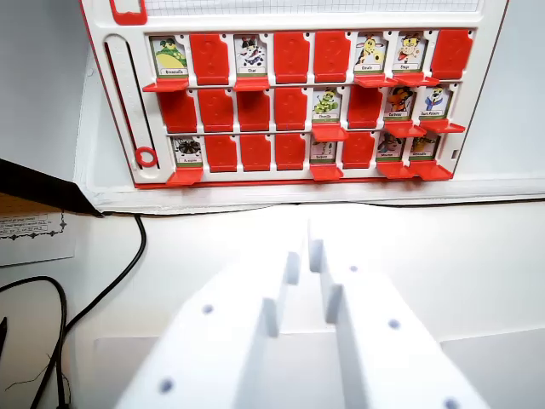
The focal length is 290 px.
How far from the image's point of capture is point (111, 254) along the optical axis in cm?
29.0

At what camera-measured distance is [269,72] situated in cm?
23.8

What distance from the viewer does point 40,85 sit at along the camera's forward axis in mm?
244

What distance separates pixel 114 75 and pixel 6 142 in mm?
89

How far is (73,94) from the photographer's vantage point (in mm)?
298

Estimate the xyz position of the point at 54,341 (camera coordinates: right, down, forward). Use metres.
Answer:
(-0.201, 0.136, 0.270)

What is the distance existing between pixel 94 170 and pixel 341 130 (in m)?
0.246

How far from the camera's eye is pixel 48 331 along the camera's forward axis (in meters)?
0.272

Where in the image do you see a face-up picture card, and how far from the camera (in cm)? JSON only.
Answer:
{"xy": [327, 105], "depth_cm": 26.0}

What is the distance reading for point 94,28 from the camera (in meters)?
0.214

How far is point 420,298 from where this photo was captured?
28.4cm

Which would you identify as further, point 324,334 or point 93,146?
point 93,146

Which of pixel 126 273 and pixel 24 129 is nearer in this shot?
pixel 24 129

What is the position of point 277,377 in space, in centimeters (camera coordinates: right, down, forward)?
(0.3, 16.3, 26.2)

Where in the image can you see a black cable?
(122, 276)

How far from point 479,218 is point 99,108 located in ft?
1.355

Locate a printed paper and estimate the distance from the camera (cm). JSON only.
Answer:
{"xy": [31, 232], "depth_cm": 29.2}

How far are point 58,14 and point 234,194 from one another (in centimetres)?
23.2

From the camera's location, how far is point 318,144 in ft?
0.915
